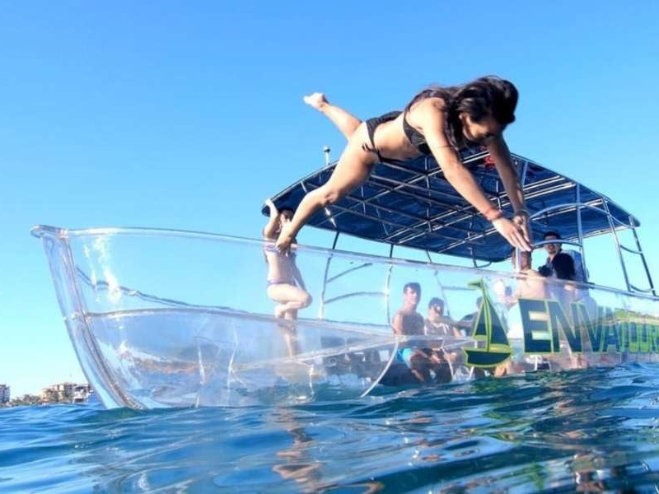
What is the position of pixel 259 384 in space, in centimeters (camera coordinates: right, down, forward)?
(-45, 89, 360)

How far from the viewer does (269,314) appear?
368 cm

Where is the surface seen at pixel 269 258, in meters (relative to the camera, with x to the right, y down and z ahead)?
(-0.41, 0.08, 3.86)

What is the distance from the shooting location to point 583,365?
17.2ft

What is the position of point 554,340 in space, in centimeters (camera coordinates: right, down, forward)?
(198, 82, 497)

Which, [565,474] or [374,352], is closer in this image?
[565,474]

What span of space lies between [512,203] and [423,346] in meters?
1.22

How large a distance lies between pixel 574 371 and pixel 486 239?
5680 mm

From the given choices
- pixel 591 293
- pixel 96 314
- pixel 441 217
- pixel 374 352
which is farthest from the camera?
pixel 441 217

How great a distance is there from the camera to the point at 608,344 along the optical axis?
18.9 feet

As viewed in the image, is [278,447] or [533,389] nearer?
[278,447]

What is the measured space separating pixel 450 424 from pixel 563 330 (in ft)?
9.86

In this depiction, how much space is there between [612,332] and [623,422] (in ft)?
13.2

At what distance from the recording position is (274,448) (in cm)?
221

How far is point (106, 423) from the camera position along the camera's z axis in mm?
3371

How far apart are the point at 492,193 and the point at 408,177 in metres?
1.59

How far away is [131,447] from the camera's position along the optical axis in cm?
249

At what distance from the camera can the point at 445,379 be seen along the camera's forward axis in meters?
4.27

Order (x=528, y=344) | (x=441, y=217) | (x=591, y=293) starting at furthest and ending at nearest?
(x=441, y=217), (x=591, y=293), (x=528, y=344)

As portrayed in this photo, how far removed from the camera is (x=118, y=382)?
134 inches

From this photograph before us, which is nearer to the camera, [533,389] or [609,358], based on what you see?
[533,389]

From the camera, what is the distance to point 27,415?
20.1ft

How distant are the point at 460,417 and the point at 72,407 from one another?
5.90 meters
